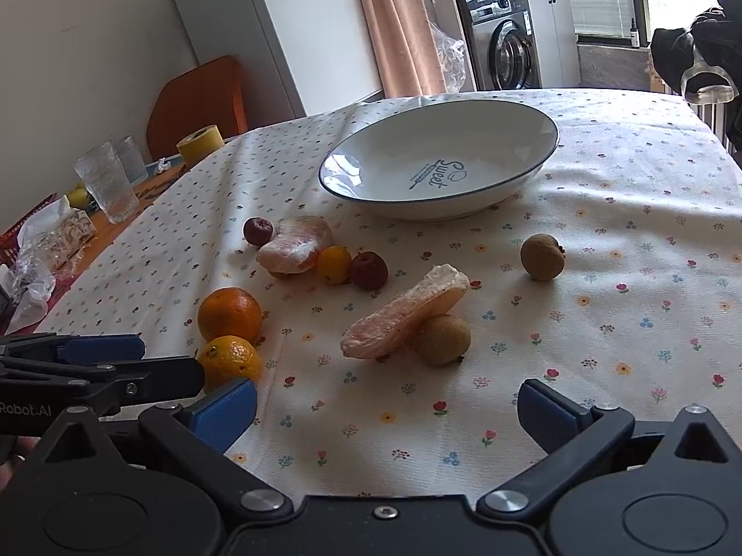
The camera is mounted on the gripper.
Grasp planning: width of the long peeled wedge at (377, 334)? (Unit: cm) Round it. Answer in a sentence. Width-wise, the long peeled wedge at (377, 334) comes in at 2 centimetres.
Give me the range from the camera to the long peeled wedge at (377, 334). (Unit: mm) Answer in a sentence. Along the camera's viewing axis, the long peeled wedge at (377, 334) is 200 millimetres out.
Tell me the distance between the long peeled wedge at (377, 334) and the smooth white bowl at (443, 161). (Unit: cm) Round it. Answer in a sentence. The actual distance between the long peeled wedge at (377, 334) and the smooth white bowl at (443, 161) is close to 24 centimetres.
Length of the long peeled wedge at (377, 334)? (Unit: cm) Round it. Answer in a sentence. Judging from the image, the long peeled wedge at (377, 334) is about 7 centimetres long.
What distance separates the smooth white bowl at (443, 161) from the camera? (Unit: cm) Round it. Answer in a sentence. The smooth white bowl at (443, 161) lies at roughly 38 centimetres from the camera.
